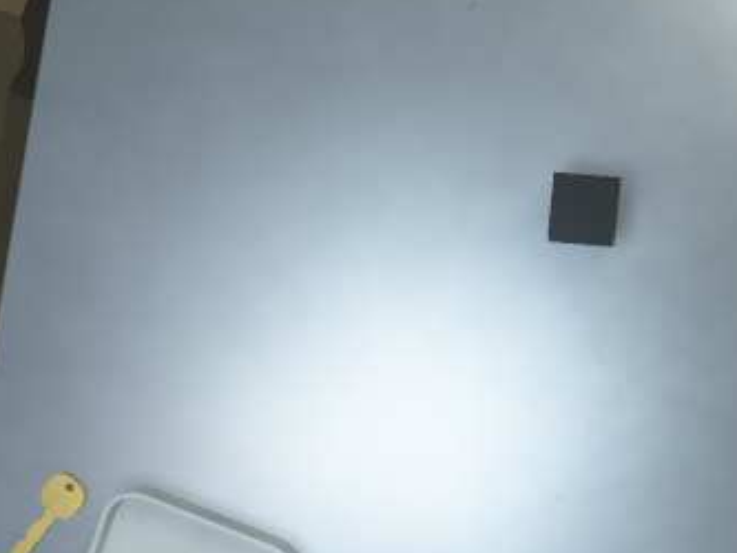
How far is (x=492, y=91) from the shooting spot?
41.9cm

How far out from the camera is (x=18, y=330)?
466 millimetres

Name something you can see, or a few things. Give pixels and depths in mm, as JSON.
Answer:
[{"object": "key", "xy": [56, 507], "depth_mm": 458}, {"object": "block", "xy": [583, 209], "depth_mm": 383}]

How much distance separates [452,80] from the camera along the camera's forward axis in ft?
1.387

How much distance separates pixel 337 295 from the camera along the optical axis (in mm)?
433

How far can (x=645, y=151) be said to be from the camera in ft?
1.326
